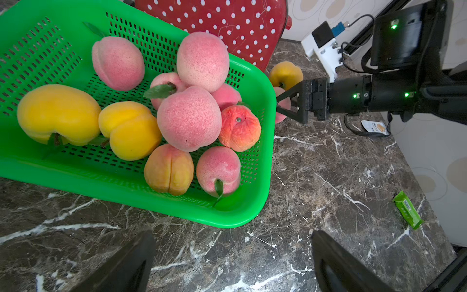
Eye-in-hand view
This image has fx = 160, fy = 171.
How is the small green packet positioned relative to the camera? Give its x, y, z in cm, where the axes are x right, y down, z forward. -> (45.9, 14.2, 43.7)
What is the camera-relative position of the pink peach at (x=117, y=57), in cm, with the axes x right, y down, z forward? -> (-17.5, -12.7, 25.1)
